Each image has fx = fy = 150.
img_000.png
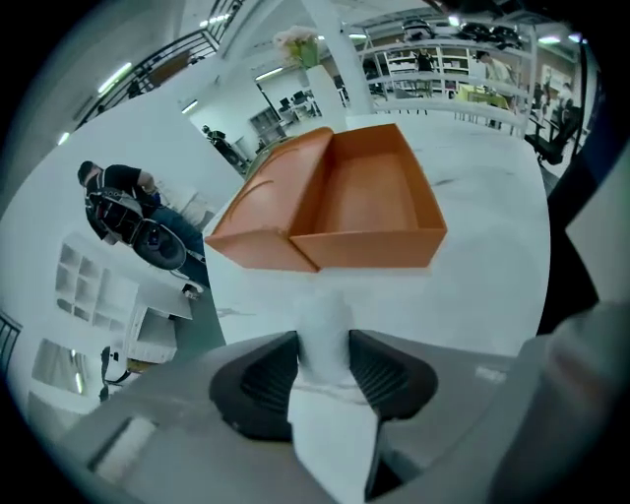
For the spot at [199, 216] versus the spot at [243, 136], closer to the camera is the spot at [199, 216].
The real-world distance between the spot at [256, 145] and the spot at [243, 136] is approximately 0.48m.
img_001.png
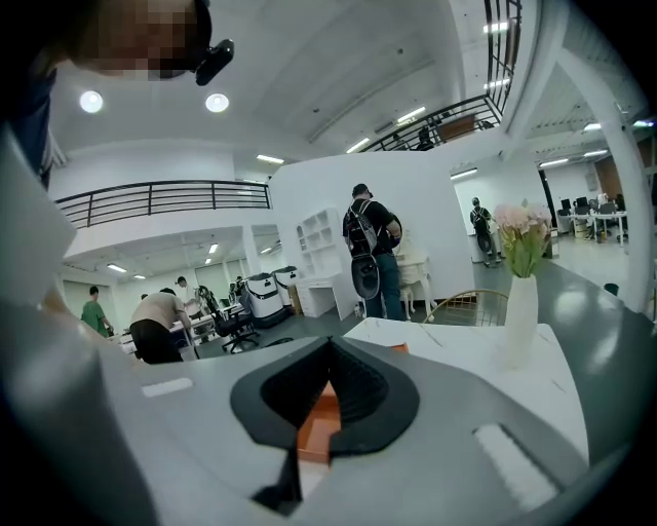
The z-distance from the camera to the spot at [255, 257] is 3.60m.
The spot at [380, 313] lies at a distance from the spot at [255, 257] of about 3.15m.
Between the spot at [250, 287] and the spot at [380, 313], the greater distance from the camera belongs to the spot at [250, 287].
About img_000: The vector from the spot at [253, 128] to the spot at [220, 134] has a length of 1.39m.
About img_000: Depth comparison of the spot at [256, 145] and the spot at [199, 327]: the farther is the spot at [256, 145].
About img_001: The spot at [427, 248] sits 1.89m from the camera.
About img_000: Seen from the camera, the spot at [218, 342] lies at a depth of 1.15m.
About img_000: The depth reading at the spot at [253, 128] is 3.46m.
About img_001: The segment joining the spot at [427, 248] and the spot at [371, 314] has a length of 1.16m.
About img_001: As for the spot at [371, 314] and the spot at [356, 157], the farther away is the spot at [356, 157].
